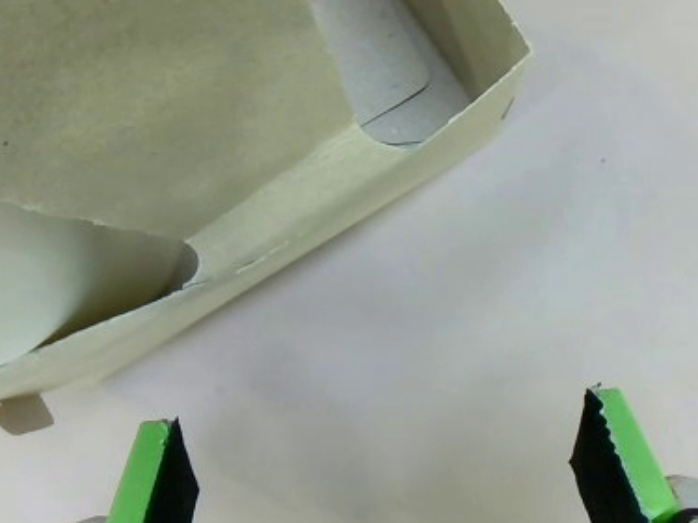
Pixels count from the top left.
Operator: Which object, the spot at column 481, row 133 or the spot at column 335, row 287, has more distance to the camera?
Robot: The spot at column 335, row 287
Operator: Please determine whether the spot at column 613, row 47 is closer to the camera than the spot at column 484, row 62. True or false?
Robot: False
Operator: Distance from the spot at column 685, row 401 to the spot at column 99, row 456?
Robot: 8.9in
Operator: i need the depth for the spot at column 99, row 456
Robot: 9.9in
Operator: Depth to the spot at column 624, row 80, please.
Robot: 9.1in
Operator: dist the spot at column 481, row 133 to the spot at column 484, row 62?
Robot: 1.0in
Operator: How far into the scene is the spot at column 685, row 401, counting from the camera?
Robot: 8.7in
